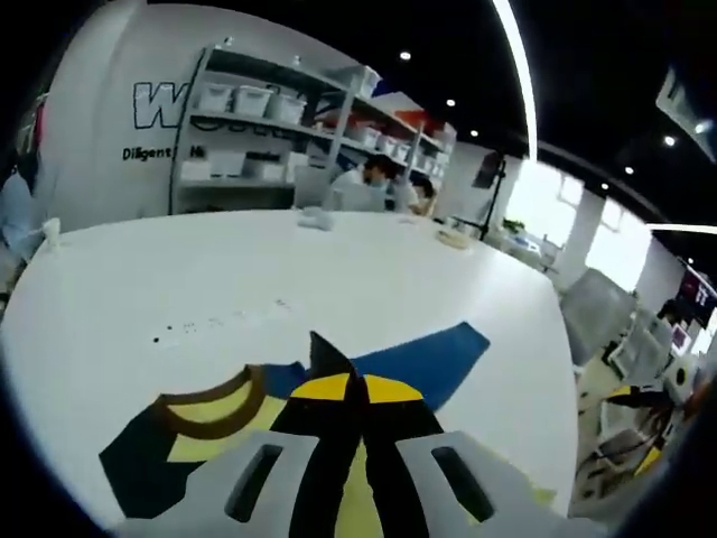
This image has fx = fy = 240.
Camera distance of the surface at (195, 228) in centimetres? 57.3 cm
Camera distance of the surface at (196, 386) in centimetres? 20.0 cm
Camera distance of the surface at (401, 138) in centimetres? 352.1 cm
